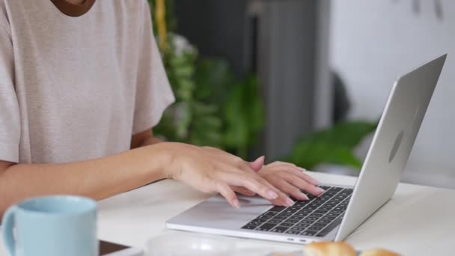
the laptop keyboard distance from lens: 4.2 feet
